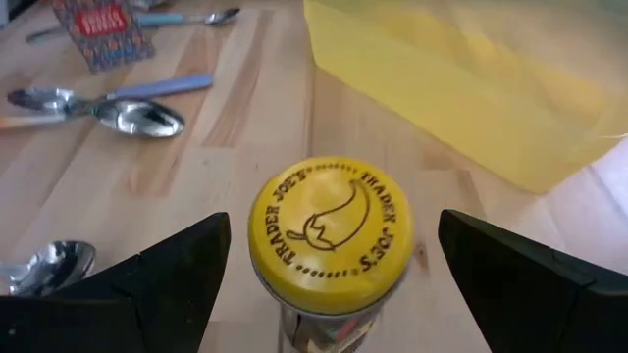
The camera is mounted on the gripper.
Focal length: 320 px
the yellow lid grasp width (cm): 4.6
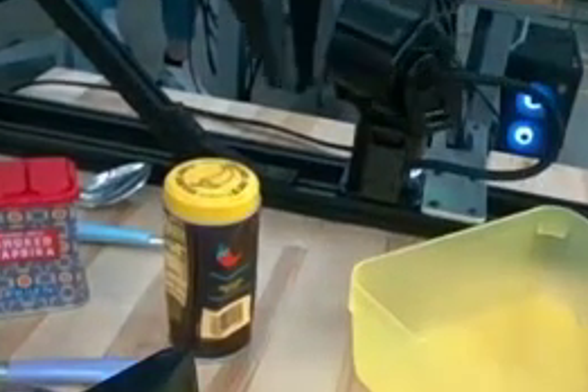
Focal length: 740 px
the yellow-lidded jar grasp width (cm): 4.9
